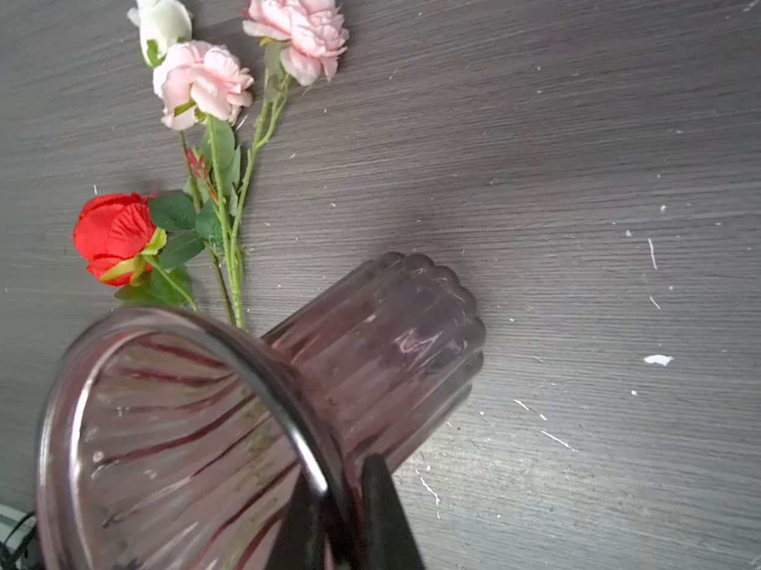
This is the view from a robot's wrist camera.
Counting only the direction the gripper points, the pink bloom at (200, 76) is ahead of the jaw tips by 27 cm.
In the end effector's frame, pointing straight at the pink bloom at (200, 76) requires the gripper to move up.
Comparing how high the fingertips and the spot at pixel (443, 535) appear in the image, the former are higher.
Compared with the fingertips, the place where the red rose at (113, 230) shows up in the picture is higher.
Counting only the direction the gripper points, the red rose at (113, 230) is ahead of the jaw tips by 25 cm.
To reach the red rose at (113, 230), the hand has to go left.
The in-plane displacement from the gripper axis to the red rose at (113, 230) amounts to 19 cm left and 6 cm down.
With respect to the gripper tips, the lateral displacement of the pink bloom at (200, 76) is 11 cm left.
